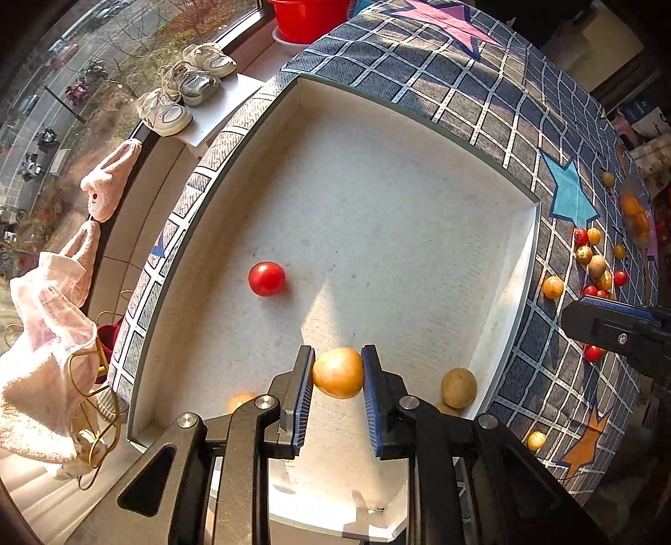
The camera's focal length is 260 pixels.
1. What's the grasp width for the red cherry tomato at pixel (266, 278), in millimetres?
22 millimetres
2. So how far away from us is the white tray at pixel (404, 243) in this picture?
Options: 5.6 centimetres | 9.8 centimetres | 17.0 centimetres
17.0 centimetres
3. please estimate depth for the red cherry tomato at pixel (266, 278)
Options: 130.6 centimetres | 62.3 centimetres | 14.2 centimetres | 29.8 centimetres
14.2 centimetres
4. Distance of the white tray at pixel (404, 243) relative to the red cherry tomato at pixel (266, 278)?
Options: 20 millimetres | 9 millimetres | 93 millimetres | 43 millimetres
93 millimetres
